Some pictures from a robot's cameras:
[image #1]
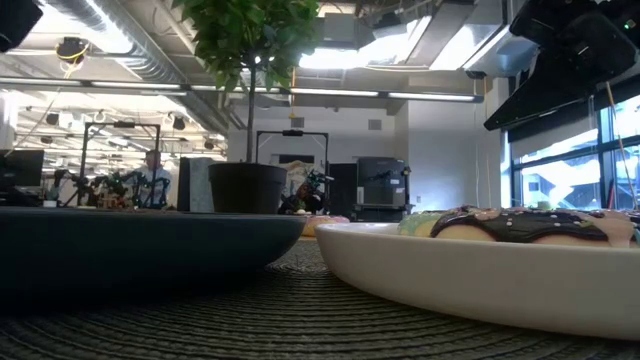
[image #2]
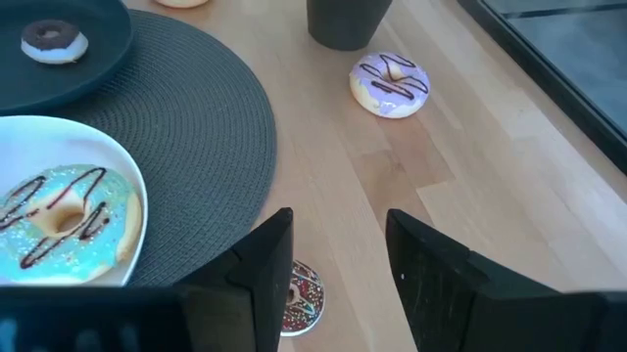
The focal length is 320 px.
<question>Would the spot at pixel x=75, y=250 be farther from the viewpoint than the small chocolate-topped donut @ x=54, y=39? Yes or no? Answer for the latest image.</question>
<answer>no</answer>
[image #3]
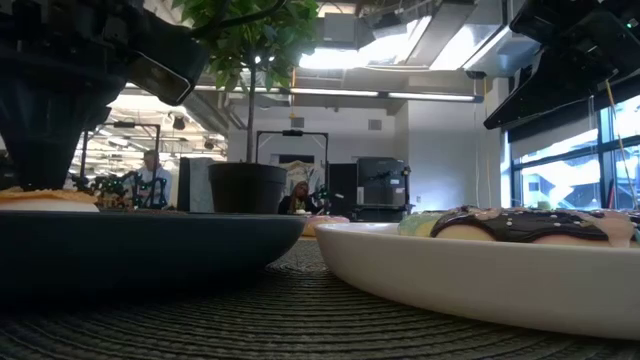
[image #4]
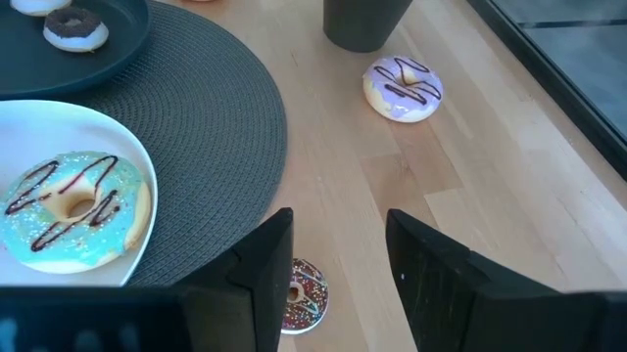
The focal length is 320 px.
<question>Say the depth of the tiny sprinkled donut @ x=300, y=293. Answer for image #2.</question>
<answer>~210mm</answer>
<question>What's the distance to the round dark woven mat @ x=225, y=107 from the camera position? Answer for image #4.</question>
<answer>~304mm</answer>
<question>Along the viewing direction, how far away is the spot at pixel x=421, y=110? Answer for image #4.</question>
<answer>~313mm</answer>
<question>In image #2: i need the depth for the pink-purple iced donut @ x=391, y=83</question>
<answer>~318mm</answer>
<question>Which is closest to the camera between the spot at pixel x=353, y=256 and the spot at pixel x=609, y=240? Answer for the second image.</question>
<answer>the spot at pixel x=353, y=256</answer>
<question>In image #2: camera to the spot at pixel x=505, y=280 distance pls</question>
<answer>~60mm</answer>
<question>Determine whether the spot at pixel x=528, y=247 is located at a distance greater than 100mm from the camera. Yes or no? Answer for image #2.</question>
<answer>yes</answer>
